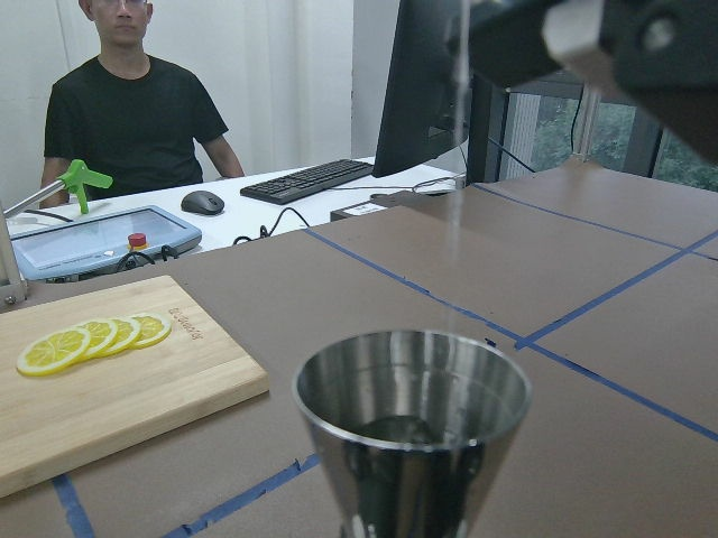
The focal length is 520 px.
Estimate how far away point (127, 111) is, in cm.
160.1
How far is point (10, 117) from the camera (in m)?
2.090
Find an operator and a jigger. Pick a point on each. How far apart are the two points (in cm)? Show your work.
Operator: pixel (129, 107), depth ≈ 160.2 cm
Jigger: pixel (411, 432), depth ≈ 14.6 cm
Offset in the image plane ≈ 90.9 cm
Depth offset = 160.2 − 14.6 = 145.6 cm
Distance = √(offset in the image plane² + depth offset²) = √(90.9² + 145.6²) = 171.6 cm
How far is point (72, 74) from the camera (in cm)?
155.9
